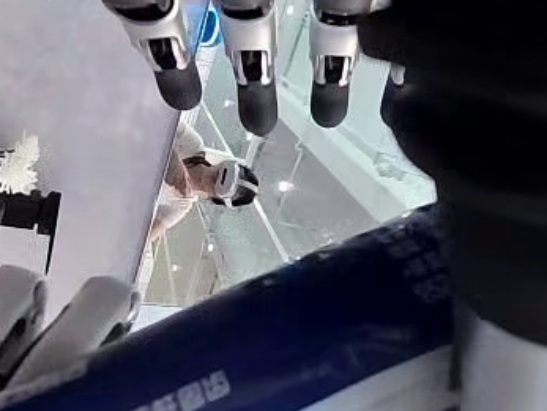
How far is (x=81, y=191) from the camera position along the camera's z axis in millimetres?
682

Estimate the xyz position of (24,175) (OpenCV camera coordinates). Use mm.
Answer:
(-288, -35, 581)

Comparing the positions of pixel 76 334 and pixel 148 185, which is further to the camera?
pixel 148 185

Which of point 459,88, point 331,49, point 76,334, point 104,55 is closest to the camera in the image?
point 459,88

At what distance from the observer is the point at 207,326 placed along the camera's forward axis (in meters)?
0.072

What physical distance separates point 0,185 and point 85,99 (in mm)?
142

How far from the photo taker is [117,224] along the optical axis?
72.2 centimetres

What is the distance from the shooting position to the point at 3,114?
1.992 feet

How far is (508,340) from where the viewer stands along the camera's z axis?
0.059 meters

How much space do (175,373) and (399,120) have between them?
0.156ft

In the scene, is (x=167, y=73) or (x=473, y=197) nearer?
(x=473, y=197)

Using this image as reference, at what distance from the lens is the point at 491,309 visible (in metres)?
0.061

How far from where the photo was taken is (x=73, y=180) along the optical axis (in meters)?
0.673

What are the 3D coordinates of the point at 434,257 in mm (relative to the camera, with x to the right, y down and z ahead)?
(25, 8, 72)

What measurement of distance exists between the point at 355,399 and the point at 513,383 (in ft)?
0.070

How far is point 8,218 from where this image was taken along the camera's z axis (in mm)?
580

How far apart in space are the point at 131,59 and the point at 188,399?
610mm
